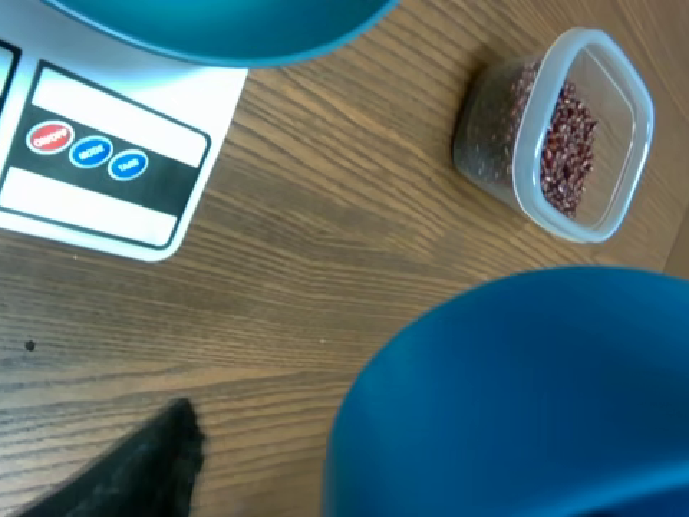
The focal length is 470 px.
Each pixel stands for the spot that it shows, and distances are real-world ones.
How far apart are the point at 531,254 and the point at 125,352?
0.37 meters

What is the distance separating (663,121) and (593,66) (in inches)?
13.36

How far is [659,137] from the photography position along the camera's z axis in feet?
1.88

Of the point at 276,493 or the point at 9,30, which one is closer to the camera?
the point at 9,30

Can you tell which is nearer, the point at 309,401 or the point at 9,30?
the point at 9,30

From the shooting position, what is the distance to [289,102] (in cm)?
24.5

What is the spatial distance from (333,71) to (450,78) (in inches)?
3.90

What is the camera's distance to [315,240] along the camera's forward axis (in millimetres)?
280

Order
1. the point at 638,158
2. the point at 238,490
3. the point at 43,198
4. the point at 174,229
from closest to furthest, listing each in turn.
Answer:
1. the point at 43,198
2. the point at 174,229
3. the point at 238,490
4. the point at 638,158

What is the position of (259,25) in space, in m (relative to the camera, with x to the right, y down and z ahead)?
(-0.028, -0.076, 0.151)

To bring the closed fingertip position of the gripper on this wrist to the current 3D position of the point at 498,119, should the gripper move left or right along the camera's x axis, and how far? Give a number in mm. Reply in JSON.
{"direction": "right", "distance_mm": 101}

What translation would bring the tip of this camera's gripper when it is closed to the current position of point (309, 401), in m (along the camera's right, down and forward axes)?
(-0.019, 0.062, 0.217)

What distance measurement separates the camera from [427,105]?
31.0cm

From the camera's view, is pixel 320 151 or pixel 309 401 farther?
pixel 309 401

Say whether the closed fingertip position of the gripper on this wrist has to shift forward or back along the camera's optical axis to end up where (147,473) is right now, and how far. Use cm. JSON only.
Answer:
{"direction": "back", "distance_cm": 2.8}

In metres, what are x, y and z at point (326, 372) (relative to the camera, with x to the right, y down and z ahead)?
(-0.012, 0.077, 0.316)

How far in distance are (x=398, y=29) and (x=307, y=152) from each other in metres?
0.10

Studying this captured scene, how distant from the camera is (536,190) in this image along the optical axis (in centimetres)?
28.2

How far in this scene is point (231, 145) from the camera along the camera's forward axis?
23.2cm

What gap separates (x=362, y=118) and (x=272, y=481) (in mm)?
243

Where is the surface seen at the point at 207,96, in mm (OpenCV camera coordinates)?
(-58, -69, 196)

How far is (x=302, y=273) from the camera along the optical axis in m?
0.28

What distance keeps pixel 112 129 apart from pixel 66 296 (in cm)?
7.8

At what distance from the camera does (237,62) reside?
11.7 cm

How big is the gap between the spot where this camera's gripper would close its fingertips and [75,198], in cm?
14.4

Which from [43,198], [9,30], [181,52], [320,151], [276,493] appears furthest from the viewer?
[276,493]

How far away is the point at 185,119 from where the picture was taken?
193 mm
